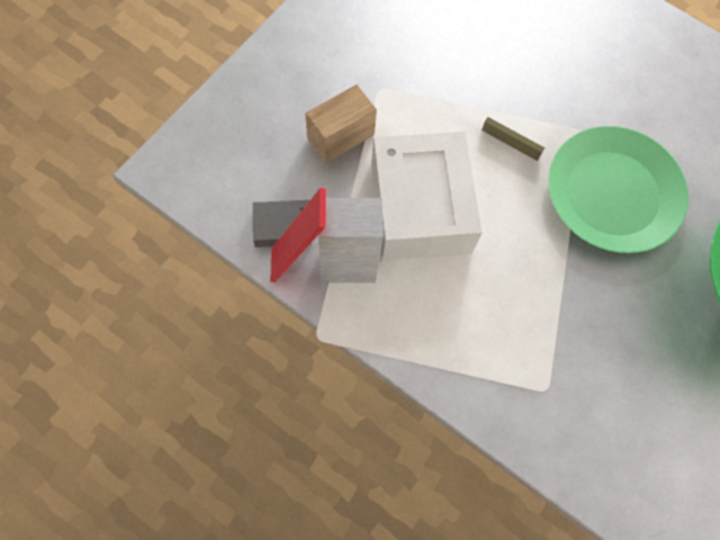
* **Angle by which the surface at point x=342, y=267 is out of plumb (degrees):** 0
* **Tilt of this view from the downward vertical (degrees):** 20
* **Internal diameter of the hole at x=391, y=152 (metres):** 0.01
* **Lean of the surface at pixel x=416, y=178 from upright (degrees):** 90
